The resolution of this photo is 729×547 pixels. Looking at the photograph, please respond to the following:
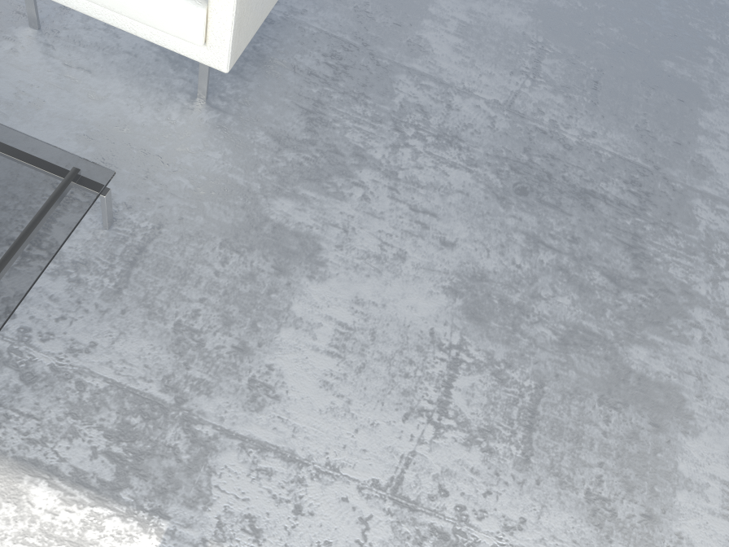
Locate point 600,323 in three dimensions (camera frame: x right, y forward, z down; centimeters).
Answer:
(75, 228, 16)

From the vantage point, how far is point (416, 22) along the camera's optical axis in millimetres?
2879

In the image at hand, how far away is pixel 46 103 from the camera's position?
2.22 metres

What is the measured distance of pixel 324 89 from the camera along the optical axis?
2.55 metres

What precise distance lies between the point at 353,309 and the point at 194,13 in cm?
97

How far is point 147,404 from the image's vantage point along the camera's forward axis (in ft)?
5.89

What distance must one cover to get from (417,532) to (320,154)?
1228 millimetres

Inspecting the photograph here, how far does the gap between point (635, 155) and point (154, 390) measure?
6.48 ft

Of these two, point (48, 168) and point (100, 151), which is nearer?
point (48, 168)

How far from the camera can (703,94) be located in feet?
10.1

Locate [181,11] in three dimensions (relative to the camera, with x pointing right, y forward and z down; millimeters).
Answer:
(-532, 2100, -758)

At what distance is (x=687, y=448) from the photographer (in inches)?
83.0

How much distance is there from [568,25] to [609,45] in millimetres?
197

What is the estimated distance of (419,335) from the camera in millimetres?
2095

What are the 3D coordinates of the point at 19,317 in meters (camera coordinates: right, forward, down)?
(-0.88, 1.84, 0.11)

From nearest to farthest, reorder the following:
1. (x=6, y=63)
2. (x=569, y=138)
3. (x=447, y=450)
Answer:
(x=447, y=450), (x=6, y=63), (x=569, y=138)

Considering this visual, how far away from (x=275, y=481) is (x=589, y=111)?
6.30 ft

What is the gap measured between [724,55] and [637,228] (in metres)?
1.29

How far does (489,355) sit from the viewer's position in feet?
6.95

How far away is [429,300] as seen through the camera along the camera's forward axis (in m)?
2.17

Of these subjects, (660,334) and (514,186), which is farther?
(514,186)

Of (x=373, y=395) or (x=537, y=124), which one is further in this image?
(x=537, y=124)

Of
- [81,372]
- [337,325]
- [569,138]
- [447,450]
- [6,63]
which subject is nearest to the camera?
[81,372]
